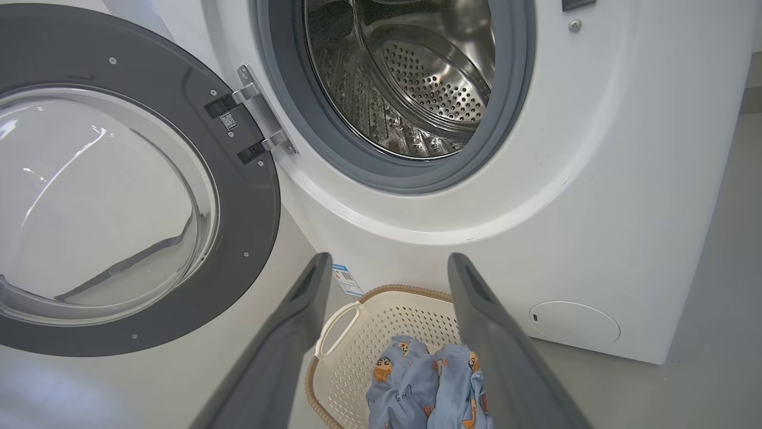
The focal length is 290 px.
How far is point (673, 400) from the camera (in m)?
0.319
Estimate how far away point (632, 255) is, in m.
0.259
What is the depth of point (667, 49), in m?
0.164
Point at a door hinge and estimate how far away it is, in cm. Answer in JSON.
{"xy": [228, 102], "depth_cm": 37.6}
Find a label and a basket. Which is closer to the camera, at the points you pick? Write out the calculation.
Label: at (345, 279), depth ≈ 61.2 cm
Basket: at (397, 310), depth ≈ 49.4 cm
Compare the depths: 49.4 < 61.2
Answer: basket
